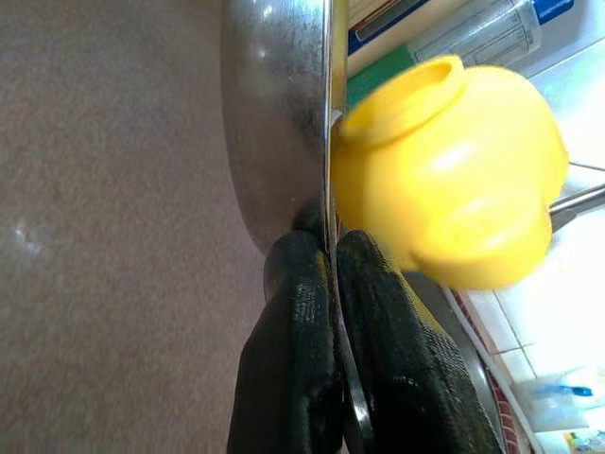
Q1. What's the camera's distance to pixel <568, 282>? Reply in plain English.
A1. Measured from the camera, pixel <568, 282> is 54.3cm away.

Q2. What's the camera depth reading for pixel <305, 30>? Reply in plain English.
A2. The distance from the camera to pixel <305, 30> is 7.8cm.

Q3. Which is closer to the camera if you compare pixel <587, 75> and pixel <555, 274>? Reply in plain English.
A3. Out of pixel <587, 75> and pixel <555, 274>, closest to the camera is pixel <587, 75>.

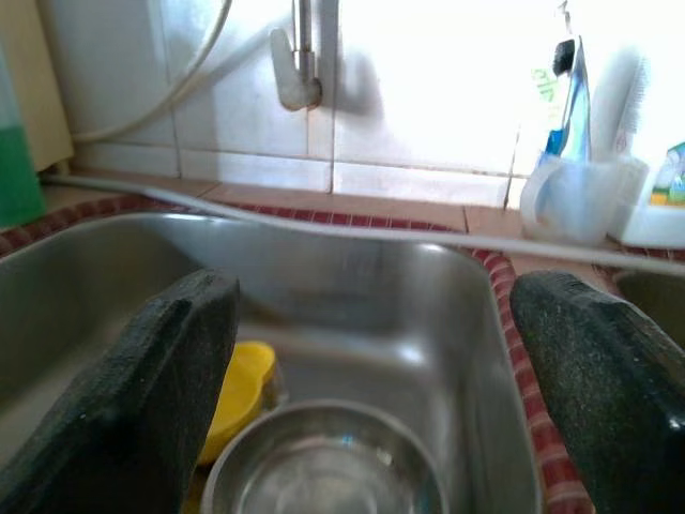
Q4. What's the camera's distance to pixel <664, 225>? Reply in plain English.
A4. Measured from the camera, pixel <664, 225> is 36.1cm away.

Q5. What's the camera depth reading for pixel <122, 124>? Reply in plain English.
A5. The distance from the camera to pixel <122, 124> is 48.8cm.

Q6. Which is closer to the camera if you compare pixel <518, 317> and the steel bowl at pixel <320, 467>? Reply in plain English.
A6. Out of pixel <518, 317> and the steel bowl at pixel <320, 467>, closest to the camera is pixel <518, 317>.

